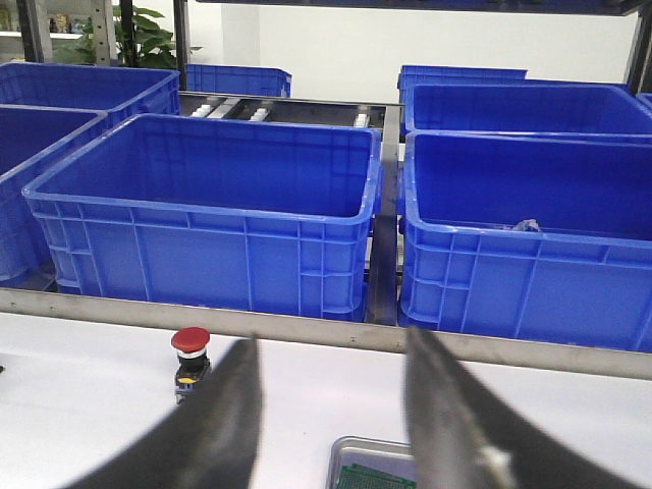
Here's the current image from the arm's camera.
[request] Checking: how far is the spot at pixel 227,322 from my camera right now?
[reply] 25.7 inches
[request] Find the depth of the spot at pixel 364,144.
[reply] 32.4 inches
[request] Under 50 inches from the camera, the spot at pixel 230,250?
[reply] yes
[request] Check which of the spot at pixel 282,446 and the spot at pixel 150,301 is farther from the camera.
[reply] the spot at pixel 150,301
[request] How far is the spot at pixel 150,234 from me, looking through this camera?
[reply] 24.1 inches
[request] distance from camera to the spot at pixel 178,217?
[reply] 23.3 inches
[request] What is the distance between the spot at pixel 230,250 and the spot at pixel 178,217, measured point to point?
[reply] 2.8 inches
